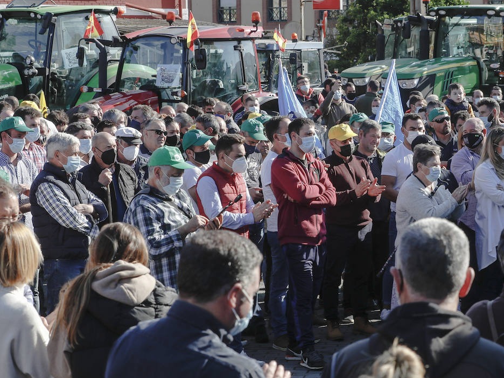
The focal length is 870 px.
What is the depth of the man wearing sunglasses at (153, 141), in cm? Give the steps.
Edges: (152, 118), (148, 159)
True size ≈ 38.6 cm
Size in pixels = √((152 − 148)² + (159 − 118)²) = 41 px
Distance = focal length × true size / size in pixels = 870 × 38.6 / 41 = 819.1 cm
